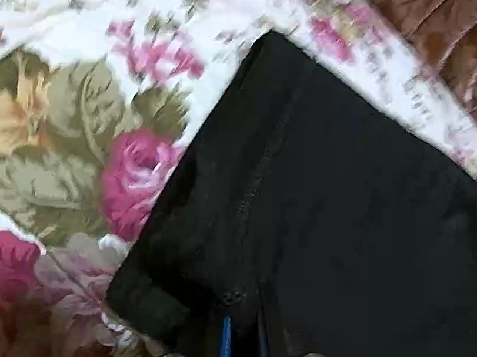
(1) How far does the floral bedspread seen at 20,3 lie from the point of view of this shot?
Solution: 141 millimeters.
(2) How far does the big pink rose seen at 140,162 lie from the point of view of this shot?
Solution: 151 millimeters.
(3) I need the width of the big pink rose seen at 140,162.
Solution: 25 millimeters.
